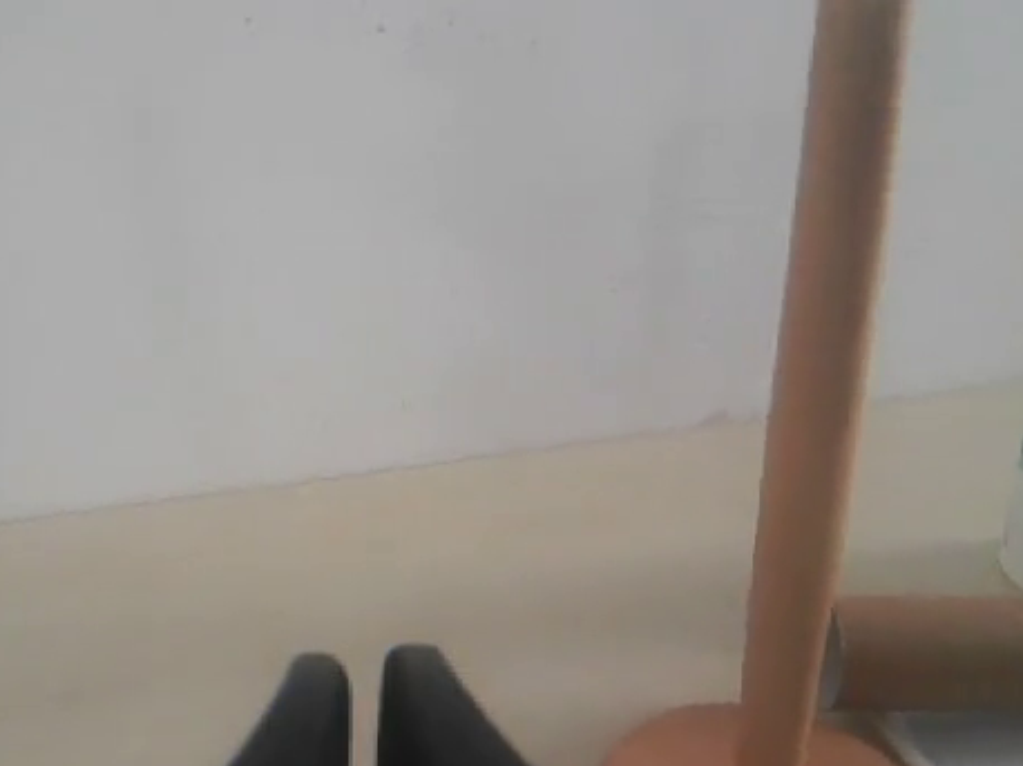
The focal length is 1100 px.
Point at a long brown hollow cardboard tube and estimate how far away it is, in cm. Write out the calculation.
Location: (905, 653)
Edges: (950, 597), (950, 709)
Size in the image = 709 - 597 = 112 px
Actual size ≈ 4.7 cm
Distance from the camera = focal length × actual size / size in the image = 1100 × 4.7 / 112 = 46.2 cm
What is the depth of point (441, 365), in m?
0.711
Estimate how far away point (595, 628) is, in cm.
56.3
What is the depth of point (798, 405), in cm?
33.2
